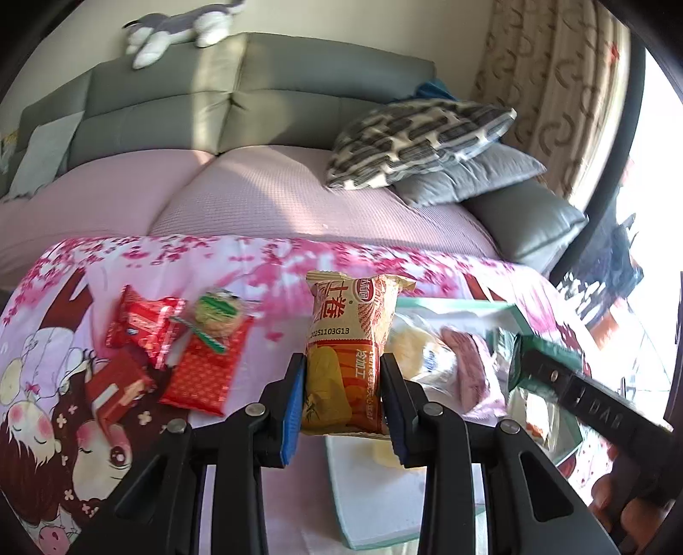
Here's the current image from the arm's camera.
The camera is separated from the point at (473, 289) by 376 mm.
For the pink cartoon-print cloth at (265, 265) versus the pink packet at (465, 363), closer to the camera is the pink packet.
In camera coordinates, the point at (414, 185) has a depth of 515 mm.
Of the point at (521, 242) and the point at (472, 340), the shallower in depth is the point at (472, 340).
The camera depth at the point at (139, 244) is 306 mm.
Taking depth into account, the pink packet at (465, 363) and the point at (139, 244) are 454 mm apart.
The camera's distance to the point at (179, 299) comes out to 229 mm.
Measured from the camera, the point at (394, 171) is 483 mm away.
